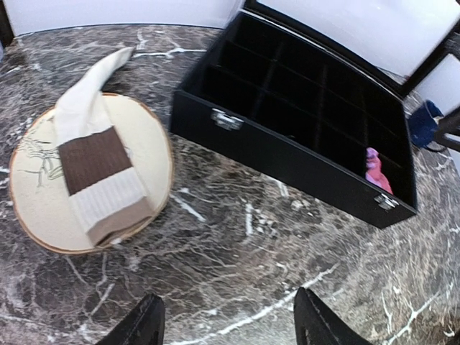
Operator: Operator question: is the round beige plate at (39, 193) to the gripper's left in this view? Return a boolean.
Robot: True
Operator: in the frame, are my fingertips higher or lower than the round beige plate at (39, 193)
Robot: Lower
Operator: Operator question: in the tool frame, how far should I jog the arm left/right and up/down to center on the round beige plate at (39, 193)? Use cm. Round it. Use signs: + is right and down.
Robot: [-21, 3]
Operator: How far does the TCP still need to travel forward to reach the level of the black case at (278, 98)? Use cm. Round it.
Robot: 26
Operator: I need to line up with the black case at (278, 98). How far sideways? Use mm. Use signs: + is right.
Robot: 69
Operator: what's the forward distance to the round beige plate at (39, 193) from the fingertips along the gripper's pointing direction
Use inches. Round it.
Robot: 5
